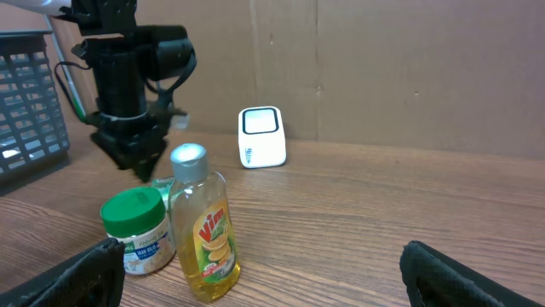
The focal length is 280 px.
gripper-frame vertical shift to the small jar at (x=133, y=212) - down: 11.3 centimetres
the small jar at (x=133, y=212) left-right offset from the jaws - left: 15.0 centimetres
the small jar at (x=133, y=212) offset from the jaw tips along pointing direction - 17.2 centimetres
